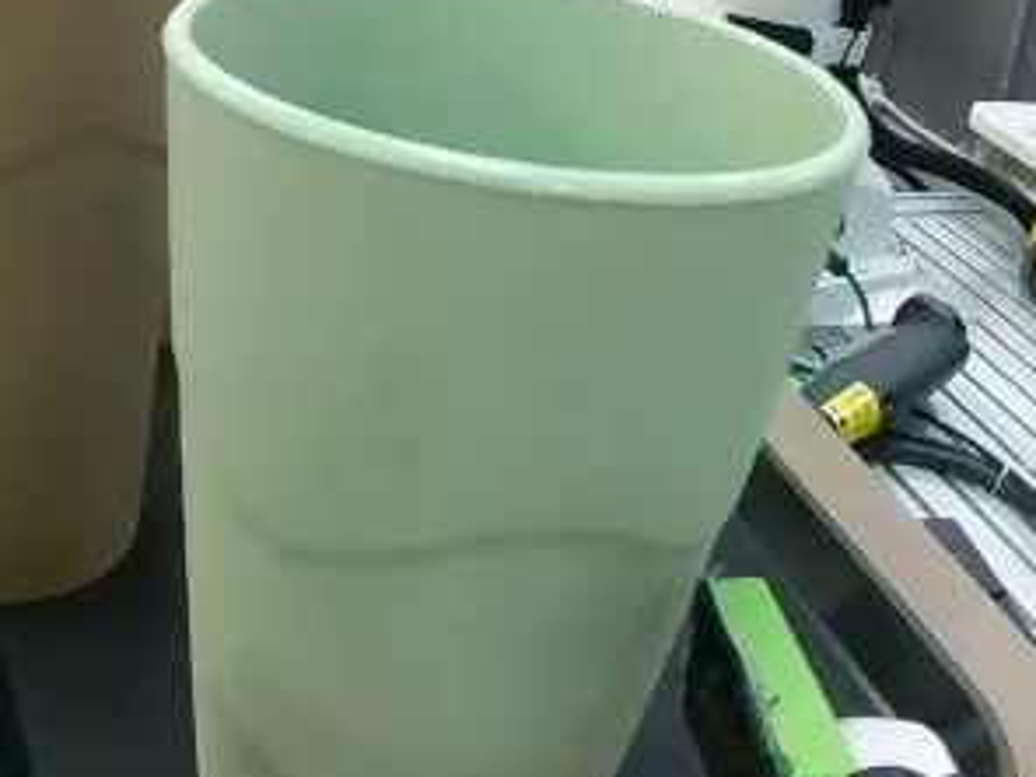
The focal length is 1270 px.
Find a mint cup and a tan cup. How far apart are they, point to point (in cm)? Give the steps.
Mint cup: at (484, 502), depth ≈ 13.5 cm
Tan cup: at (5, 243), depth ≈ 23.0 cm
Difference across the image ≈ 8.4 cm
Depth difference = 23.0 - 13.5 = 9.5 cm
Total distance = √(difference across the image² + depth difference²) = √(8.4² + 9.5²) = 12.7 cm
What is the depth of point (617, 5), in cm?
18.5
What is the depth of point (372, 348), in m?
0.130
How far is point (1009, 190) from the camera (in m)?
0.913
